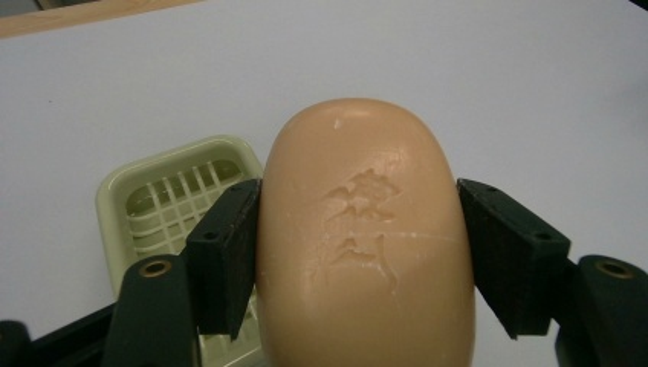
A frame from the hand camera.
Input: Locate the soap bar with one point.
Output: (364, 236)
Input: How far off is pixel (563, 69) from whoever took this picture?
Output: 0.31 meters
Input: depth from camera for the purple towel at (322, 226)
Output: I can't see the purple towel here.
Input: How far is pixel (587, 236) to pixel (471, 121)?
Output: 0.11 meters
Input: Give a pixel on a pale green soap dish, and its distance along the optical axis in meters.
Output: (171, 190), 0.19 meters
